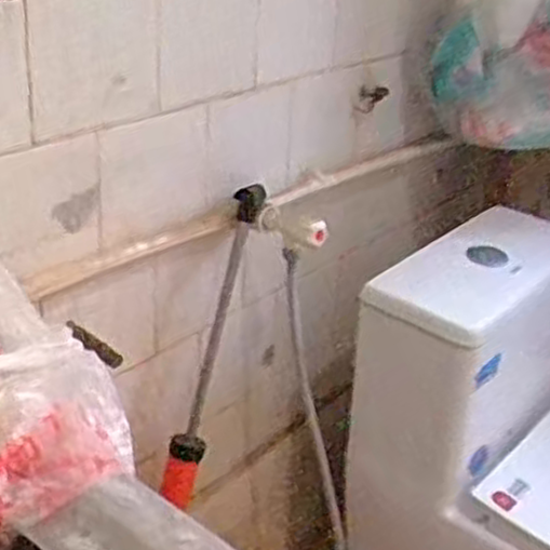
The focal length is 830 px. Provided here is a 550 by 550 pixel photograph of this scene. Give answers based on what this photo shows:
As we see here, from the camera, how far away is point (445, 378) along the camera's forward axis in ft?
3.23

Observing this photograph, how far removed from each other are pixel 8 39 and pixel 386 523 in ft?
2.66

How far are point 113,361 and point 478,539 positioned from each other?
0.53 metres

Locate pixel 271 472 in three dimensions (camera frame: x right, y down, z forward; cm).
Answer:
(-0.4, 30.6, 131.1)

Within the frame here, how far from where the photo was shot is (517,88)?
3.431ft

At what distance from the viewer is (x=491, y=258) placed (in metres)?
1.07

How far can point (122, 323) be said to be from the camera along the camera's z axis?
940 millimetres

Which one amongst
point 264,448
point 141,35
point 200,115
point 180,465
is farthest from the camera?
point 264,448

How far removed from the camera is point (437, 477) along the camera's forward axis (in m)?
1.06

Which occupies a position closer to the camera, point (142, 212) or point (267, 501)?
point (142, 212)

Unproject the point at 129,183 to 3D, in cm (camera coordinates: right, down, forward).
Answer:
(-15.1, -9.6, 87.2)

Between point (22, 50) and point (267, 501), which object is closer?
point (22, 50)

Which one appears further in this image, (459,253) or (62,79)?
(459,253)

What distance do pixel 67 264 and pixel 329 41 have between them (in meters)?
0.42

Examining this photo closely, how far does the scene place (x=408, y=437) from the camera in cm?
106.0

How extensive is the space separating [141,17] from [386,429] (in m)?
0.59

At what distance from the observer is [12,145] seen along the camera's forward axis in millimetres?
757

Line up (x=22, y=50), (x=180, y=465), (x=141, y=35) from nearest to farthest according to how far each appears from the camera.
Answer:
(x=22, y=50)
(x=141, y=35)
(x=180, y=465)

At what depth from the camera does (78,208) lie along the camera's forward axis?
2.762 feet

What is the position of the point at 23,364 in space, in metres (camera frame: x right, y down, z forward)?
(-0.180, 0.064, 0.614)

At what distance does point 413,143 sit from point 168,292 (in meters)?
0.41

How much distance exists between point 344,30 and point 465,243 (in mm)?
311

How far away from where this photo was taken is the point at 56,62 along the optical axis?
2.472ft
